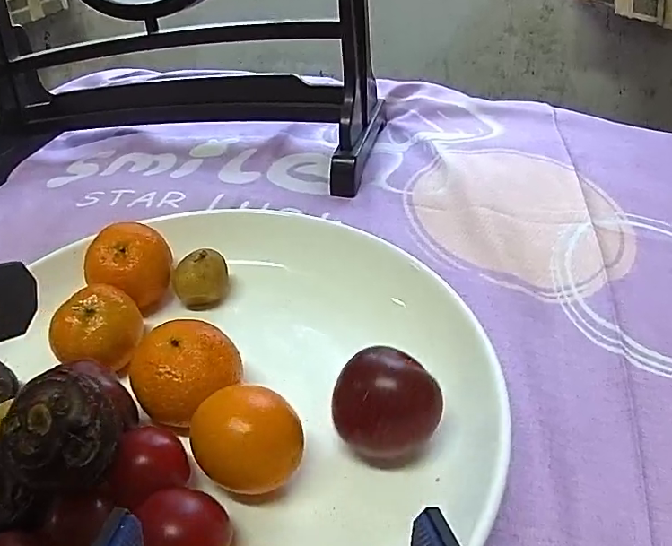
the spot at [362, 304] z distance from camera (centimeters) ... 25.5
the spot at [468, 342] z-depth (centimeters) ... 21.0
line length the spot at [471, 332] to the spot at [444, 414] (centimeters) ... 3.4
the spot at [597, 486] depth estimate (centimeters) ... 18.8
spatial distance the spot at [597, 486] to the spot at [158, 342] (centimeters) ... 18.1
